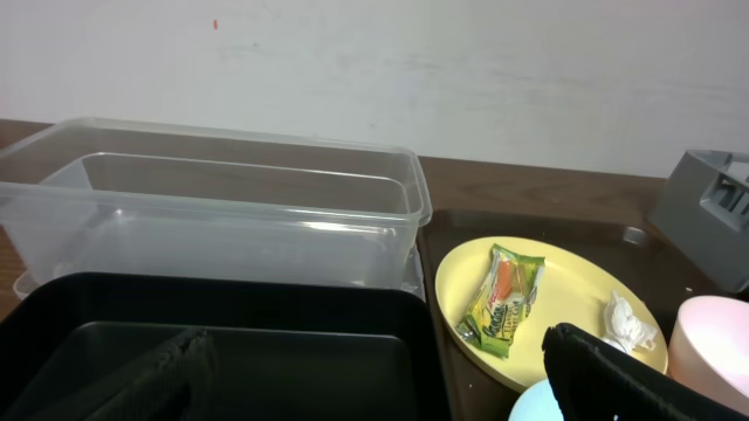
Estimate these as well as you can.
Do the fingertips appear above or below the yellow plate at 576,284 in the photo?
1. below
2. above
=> 1.
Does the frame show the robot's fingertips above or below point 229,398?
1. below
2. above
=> 2.
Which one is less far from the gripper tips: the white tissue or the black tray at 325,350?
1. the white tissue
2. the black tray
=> 2.
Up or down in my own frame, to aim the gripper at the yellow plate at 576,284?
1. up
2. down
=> 2.
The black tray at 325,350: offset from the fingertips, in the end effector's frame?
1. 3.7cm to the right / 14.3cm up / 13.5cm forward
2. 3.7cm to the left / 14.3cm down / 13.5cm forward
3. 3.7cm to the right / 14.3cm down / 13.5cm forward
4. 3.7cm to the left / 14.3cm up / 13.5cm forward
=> 2.
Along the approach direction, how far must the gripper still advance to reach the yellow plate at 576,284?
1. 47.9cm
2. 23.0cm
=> 2.
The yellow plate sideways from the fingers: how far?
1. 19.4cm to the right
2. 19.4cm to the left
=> 1.
